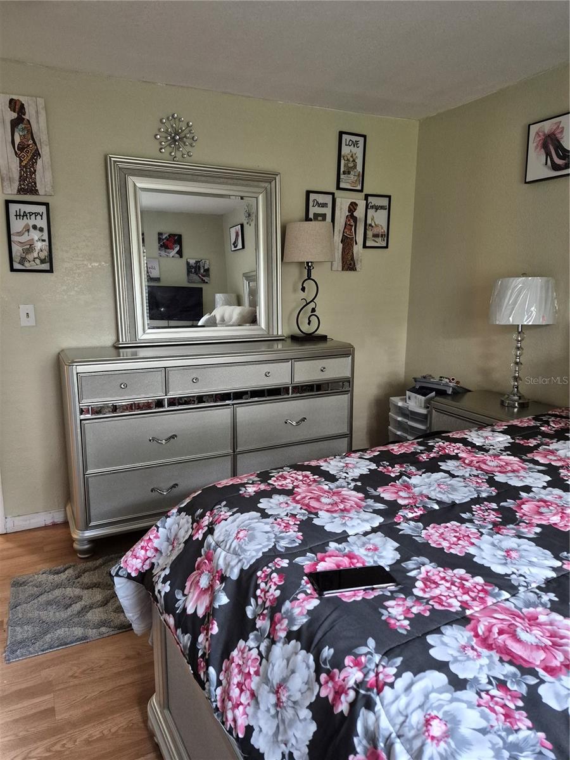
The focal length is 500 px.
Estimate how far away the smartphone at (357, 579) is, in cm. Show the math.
Opposite edges: (311, 585), (392, 576)
Physical span parallel to the image plane ≈ 16.7 cm
Apparent span = √((392 - 311)² + (585 - 576)²) = 81 px
Distance = focal length · physical span / apparent span = 500 · 16.7 / 81 = 103.1 cm
